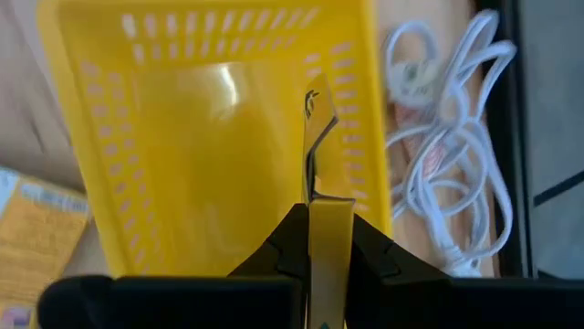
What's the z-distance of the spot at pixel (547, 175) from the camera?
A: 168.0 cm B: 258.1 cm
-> A
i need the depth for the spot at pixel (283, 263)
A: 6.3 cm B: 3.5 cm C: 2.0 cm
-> A
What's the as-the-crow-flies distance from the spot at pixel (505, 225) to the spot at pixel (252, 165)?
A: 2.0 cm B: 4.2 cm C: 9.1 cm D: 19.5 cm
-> D
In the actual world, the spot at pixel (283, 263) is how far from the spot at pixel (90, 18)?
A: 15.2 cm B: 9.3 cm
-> B
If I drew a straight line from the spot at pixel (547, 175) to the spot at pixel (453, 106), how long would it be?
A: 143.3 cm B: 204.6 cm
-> B
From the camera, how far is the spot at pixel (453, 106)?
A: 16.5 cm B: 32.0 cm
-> A
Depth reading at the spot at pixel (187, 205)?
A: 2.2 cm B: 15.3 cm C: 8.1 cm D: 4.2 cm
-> B
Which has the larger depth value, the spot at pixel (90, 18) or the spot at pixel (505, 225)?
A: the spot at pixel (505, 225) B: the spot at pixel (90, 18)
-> A
